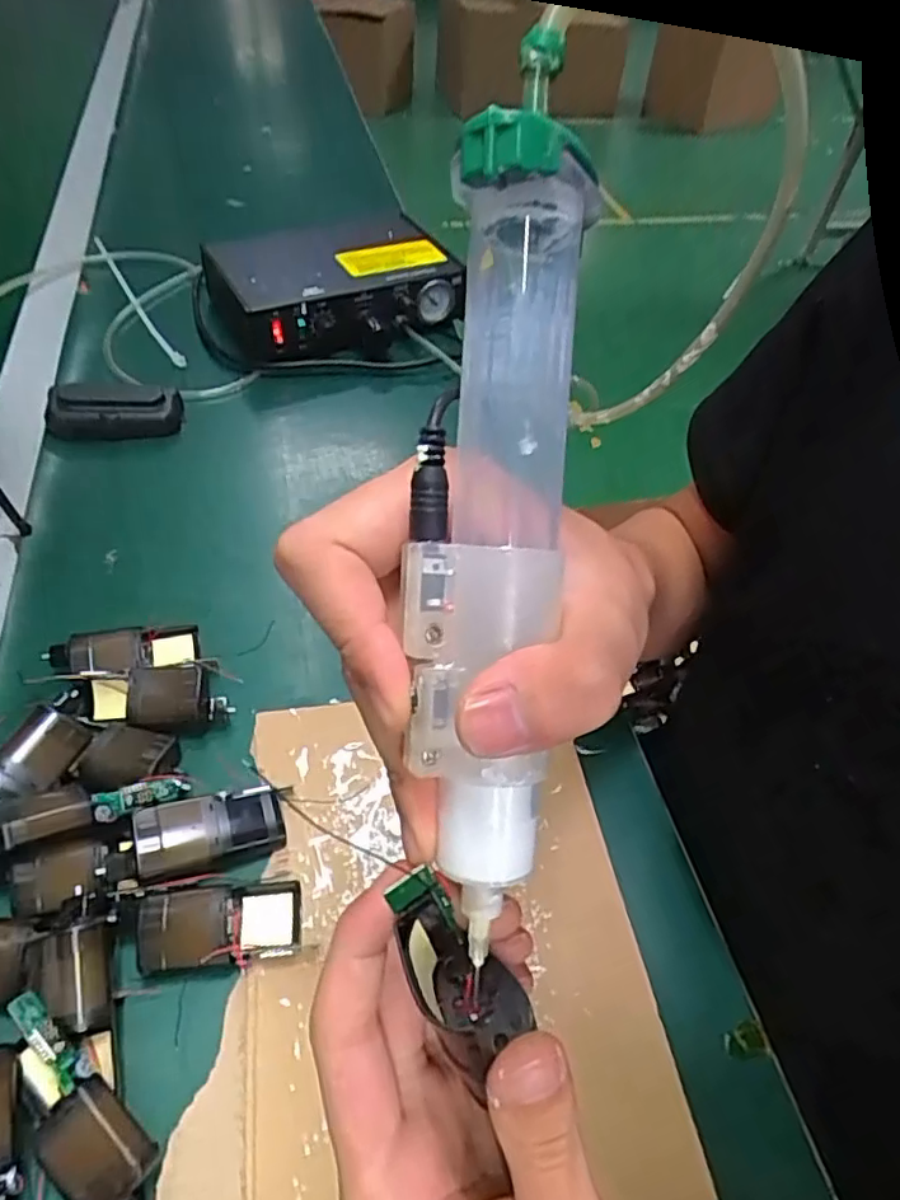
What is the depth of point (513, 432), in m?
0.146
